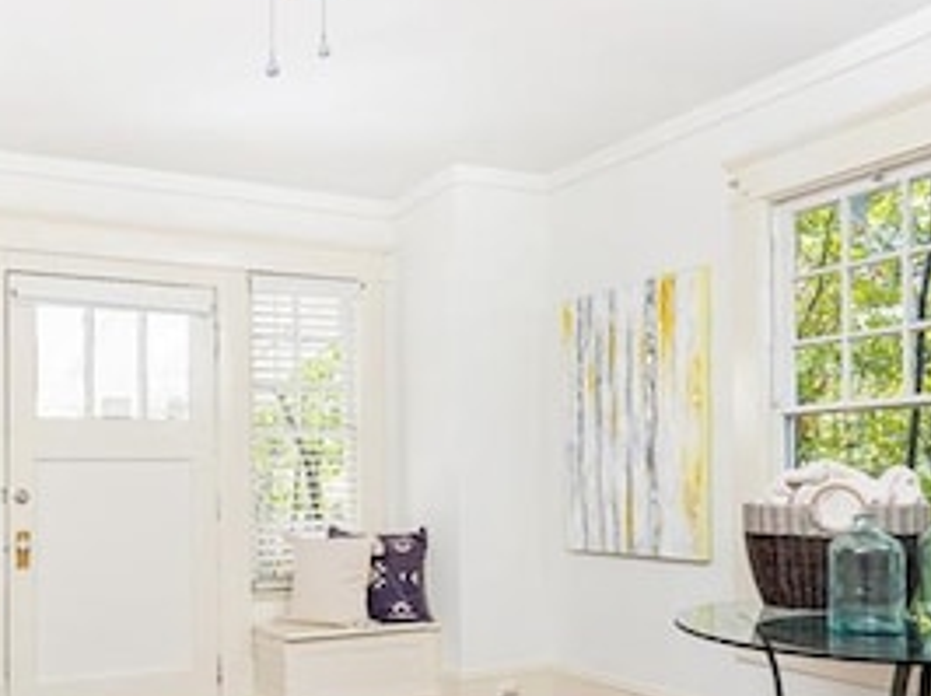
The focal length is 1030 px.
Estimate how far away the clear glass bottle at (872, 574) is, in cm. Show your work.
Edge pixels: (867, 512), (867, 637)
True size: about 32.9 cm
Apparent size = 637 - 512 = 125 px
Distance from the camera = focal length * true size / apparent size = 1030 * 32.9 / 125 = 271.1 cm
